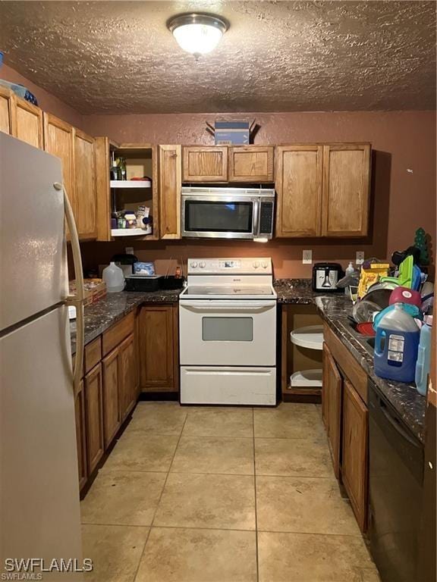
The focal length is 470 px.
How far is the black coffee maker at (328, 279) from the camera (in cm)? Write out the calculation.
Endpoints: (312, 276), (344, 276)
Physical size ≈ 26.4 cm
Apparent size = 344 − 312 = 32 px
Distance from the camera = focal length × physical size / apparent size = 470 × 26.4 / 32 = 387.8 cm
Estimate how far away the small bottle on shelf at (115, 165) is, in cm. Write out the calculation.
Endpoints: (114, 151), (114, 180)
Physical size ≈ 23.4 cm
Apparent size = 180 − 151 = 29 px
Distance from the camera = focal length × physical size / apparent size = 470 × 23.4 / 29 = 379.2 cm
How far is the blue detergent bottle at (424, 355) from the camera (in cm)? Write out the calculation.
Endpoints: (426, 316), (420, 395)
Physical size ≈ 24.5 cm
Apparent size = √((426 − 420)² + (395 − 316)²) = 79 px
Distance from the camera = focal length × physical size / apparent size = 470 × 24.5 / 79 = 145.8 cm
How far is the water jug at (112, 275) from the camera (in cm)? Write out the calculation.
Endpoints: (113, 261), (113, 292)
Physical size ≈ 25.4 cm
Apparent size = 292 − 261 = 31 px
Distance from the camera = focal length × physical size / apparent size = 470 × 25.4 / 31 = 385.1 cm
